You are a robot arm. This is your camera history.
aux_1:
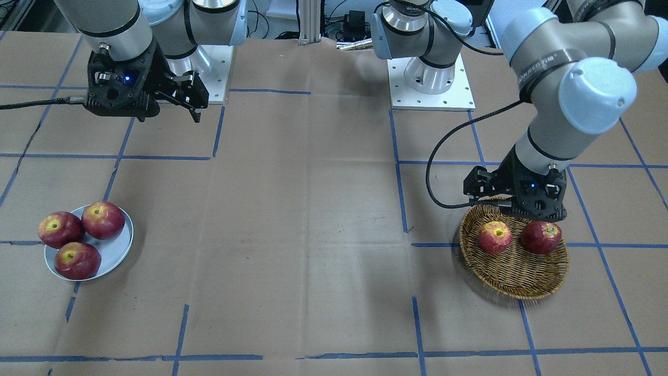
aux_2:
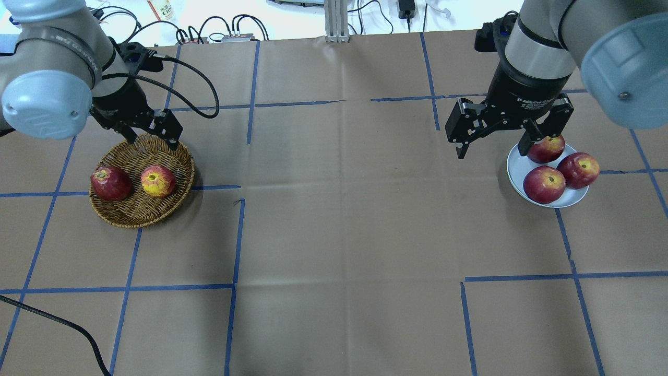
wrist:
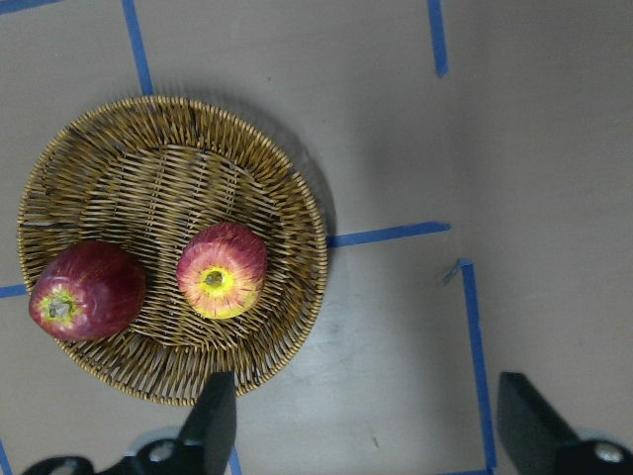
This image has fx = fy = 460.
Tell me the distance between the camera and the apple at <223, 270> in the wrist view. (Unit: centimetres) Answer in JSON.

{"answer_cm": 31.5}

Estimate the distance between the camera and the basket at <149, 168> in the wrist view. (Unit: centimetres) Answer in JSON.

{"answer_cm": 36.5}

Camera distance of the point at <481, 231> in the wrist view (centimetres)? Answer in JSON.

{"answer_cm": 36.9}

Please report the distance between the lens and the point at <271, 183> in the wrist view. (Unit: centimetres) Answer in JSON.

{"answer_cm": 35.7}

